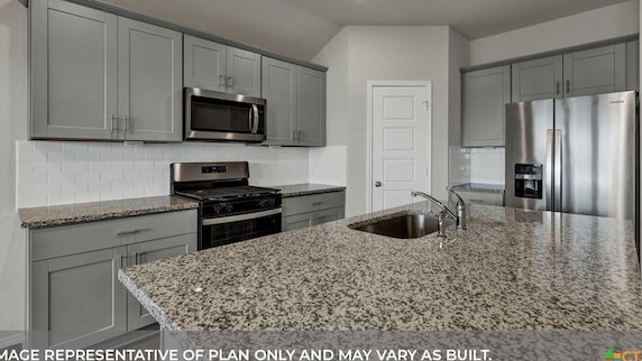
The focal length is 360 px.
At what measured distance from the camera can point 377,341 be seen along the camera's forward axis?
67cm

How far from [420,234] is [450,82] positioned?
237 centimetres

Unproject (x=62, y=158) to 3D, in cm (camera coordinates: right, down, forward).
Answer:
(-180, -15, 254)

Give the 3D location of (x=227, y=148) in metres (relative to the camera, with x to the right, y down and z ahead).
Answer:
(-0.91, -0.31, 3.49)

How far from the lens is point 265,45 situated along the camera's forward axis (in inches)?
145

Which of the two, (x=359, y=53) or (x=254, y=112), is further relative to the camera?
(x=359, y=53)

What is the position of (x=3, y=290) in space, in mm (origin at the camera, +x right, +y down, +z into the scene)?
(-2052, 715, 2389)

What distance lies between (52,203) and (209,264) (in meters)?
2.00

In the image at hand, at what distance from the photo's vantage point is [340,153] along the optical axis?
12.9 feet

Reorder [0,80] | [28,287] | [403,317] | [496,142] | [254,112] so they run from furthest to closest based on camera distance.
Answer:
[496,142], [254,112], [0,80], [28,287], [403,317]

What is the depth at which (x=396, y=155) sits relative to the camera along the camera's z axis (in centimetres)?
384

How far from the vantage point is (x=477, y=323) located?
73cm

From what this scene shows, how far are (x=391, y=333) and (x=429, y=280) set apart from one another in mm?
324

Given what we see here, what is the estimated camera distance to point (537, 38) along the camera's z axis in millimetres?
3724

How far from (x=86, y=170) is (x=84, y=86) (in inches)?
25.2

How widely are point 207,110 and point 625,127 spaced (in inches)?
129

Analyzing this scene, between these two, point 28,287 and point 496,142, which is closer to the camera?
point 28,287

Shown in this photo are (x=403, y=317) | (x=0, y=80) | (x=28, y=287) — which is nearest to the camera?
(x=403, y=317)

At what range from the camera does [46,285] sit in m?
2.02

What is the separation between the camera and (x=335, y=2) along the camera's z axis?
331 centimetres

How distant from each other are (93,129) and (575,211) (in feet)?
12.1

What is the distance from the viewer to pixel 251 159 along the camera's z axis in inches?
147

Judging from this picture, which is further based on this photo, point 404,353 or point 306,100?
point 306,100
